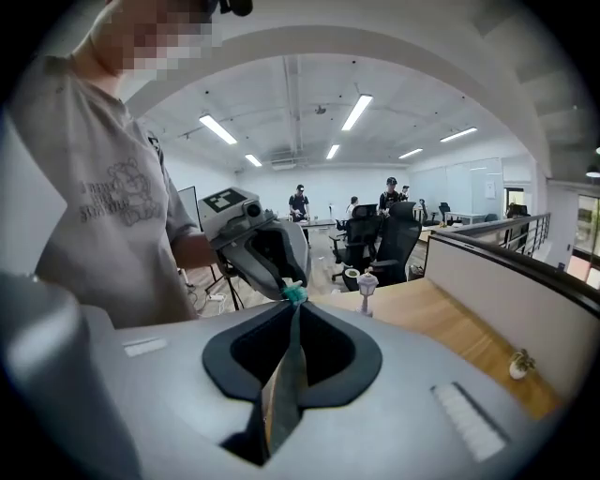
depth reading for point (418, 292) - 56 centimetres
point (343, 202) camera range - 564 centimetres
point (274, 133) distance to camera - 375 centimetres
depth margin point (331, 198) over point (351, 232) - 403 centimetres
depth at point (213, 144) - 347 centimetres
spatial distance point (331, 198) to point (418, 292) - 544 centimetres
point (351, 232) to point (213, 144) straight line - 461 centimetres
